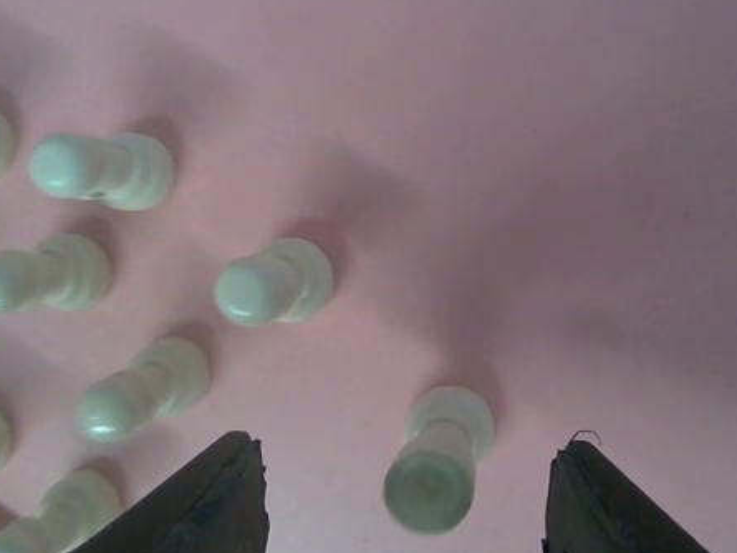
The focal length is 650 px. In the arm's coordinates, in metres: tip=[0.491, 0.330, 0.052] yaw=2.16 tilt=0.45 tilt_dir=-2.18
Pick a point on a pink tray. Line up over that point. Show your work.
Pink tray: at (593, 105)
Going straight down, the gripper lands at: (412, 473)
Error right in the picture ≈ 0.027 m
Error up in the picture ≈ 0.059 m
Picture right, in the arm's axes = (cos(yaw), sin(yaw)) = (cos(2.16), sin(2.16)) = (-0.556, 0.831)
Picture up, in the arm's axes = (-sin(yaw), cos(yaw)) = (-0.831, -0.556)
Move = error right × picture right + error up × picture up = 0.027 × (-0.556, 0.831) + 0.059 × (-0.831, -0.556) = (-0.064, -0.010) m
New position = tip + move = (0.491, 0.330) + (-0.064, -0.010) = (0.427, 0.320) m
Length of the move = √((-0.064)² + (-0.010)²) = 0.065 m
Lined up to begin with (within 0.02 m)? 0.065 ≥ 0.02, so no
